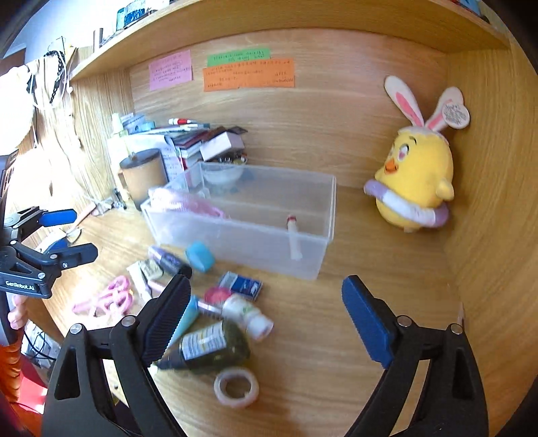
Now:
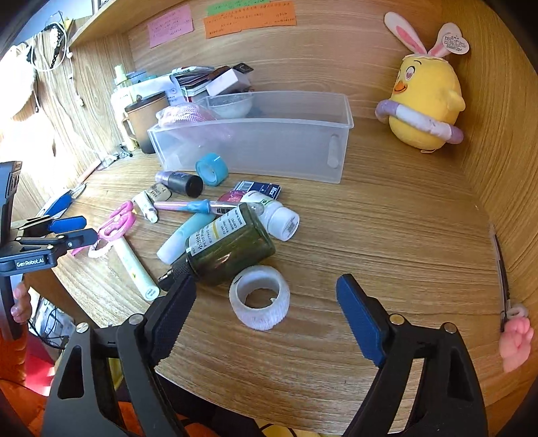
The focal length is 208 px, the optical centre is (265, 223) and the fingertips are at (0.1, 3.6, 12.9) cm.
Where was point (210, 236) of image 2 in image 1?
[199, 348]
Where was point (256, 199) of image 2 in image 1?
[237, 307]
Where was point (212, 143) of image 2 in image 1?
[200, 230]
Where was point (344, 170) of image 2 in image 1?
[323, 264]
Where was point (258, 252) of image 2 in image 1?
[236, 359]
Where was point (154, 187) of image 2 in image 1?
[147, 262]
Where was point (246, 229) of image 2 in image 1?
[227, 350]
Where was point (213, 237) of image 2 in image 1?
[201, 350]
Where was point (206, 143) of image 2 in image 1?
[195, 228]
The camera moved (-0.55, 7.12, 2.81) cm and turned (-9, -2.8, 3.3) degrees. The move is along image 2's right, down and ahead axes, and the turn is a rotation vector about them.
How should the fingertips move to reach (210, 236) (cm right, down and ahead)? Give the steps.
Match in image 1: (199, 348)
Lens distortion: too large to triangulate
Estimated depth ≈ 12.9 cm
Right of the camera = (x - centre x) * depth / focal length = (210 - 265) * 12.9 / 208 = -3.4 cm
Down from the camera = (y - centre y) * depth / focal length = (236 - 223) * 12.9 / 208 = 0.8 cm
From the fingertips = (right, down, depth) - fingertips = (-3.4, 0.8, 12.9) - (0.1, 3.6, 12.9) = (-3.5, -2.8, 0.0) cm
If I closed now, would that point be between the fingertips? no
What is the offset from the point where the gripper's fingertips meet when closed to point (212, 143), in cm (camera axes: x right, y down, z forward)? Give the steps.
Match in image 1: (200, 230)
Lens distortion: too large to triangulate
Estimated depth ≈ 23.0 cm
Right of the camera ≈ -6.3 cm
Down from the camera ≈ -9.6 cm
From the fingertips = (right, down, depth) - fingertips = (-6.3, -9.6, 23.0) - (0.1, 3.6, 12.9) = (-6.4, -13.2, 10.1) cm
If I closed now, would that point be between the fingertips? no
